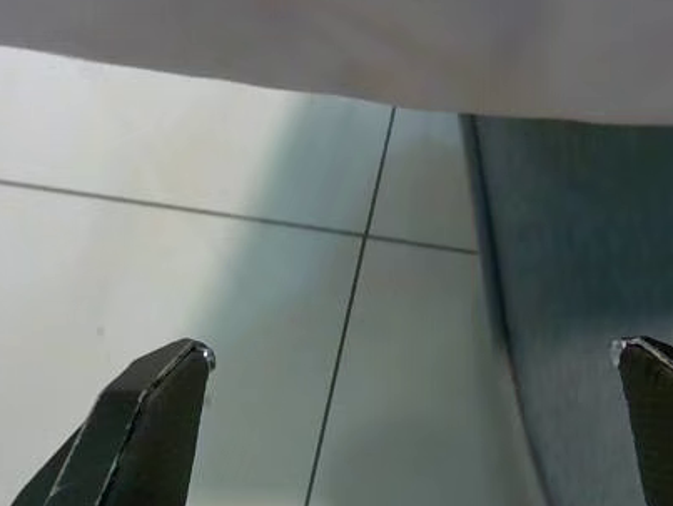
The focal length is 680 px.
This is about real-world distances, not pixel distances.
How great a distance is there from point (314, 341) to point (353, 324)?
0.039 meters

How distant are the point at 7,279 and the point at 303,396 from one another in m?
0.320

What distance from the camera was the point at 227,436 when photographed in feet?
1.937

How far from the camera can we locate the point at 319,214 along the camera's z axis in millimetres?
697

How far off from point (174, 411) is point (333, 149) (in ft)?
2.147

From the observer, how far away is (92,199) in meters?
0.726

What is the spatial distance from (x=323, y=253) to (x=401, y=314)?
0.102 m

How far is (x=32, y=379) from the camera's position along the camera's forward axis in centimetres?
63.1

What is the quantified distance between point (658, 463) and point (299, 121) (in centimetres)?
69.1

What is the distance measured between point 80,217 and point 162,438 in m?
0.673

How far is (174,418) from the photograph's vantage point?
9.4 centimetres

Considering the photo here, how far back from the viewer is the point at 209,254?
0.684m

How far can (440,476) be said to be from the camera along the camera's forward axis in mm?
555

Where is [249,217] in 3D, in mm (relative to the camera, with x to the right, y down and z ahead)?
(-87, -35, 702)

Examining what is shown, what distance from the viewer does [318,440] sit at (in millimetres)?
582

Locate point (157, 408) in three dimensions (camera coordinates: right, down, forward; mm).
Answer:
(-23, 20, 88)

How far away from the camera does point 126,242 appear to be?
69.6cm

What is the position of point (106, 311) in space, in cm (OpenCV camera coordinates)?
(-21.9, 5.6, 65.9)
